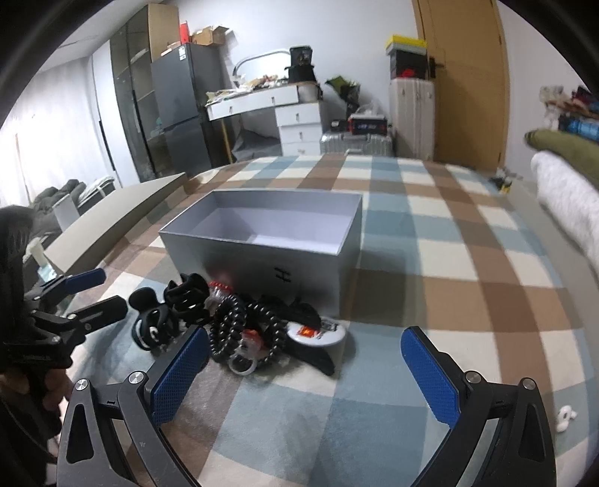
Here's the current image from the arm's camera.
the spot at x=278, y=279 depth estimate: 17 cm
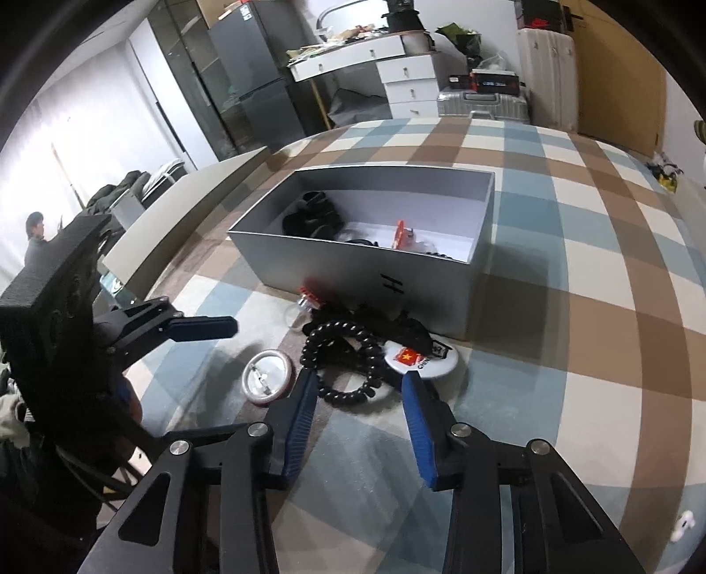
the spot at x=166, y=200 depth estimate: 49 cm
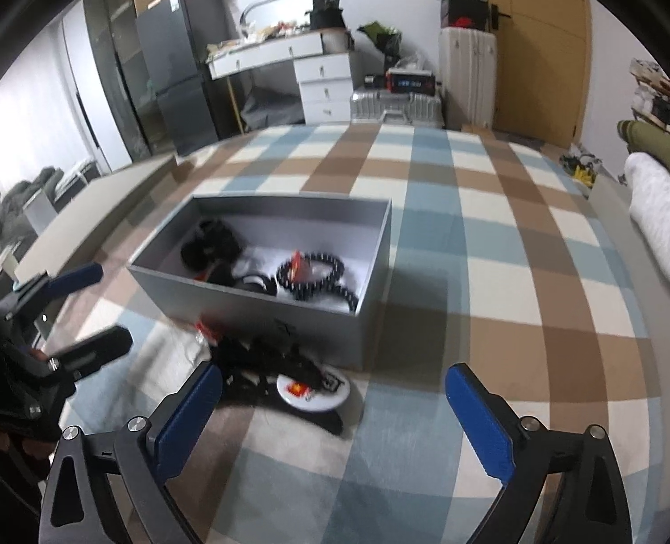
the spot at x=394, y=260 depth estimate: 23 cm
